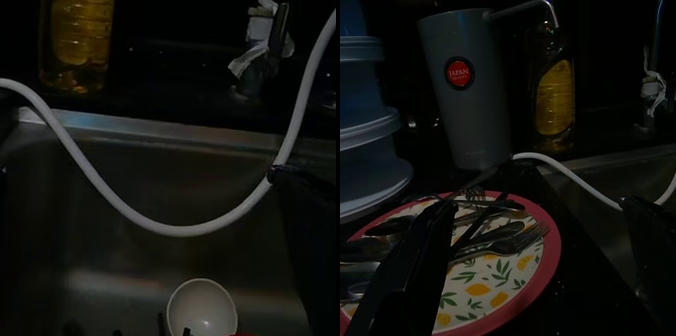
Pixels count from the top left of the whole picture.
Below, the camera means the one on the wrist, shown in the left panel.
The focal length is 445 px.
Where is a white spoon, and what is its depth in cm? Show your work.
Position in the image: (203, 307)
Endpoints: (171, 333), (232, 299)
Apparent span = √((232 - 171)² + (333 - 299)²) = 70 px
Real span ≈ 7.5 cm
Distance = focal length × real span / apparent span = 445 × 7.5 / 70 = 47.7 cm
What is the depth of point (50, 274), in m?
0.501
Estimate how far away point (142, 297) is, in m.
0.512
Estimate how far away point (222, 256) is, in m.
0.510
